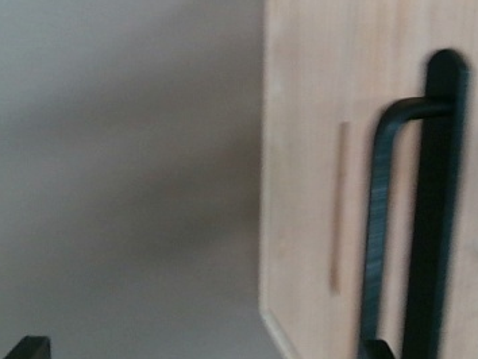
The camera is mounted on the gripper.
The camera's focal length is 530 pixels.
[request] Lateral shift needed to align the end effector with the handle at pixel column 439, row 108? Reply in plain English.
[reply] The lateral move that lines the hand up with the handle at pixel column 439, row 108 is 9.0 centimetres to the right.
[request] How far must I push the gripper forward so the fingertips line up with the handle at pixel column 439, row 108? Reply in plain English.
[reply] The fingertips would draw even with the handle at pixel column 439, row 108 after a forward move of 5.0 centimetres.
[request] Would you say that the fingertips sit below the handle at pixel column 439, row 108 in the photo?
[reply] Yes.
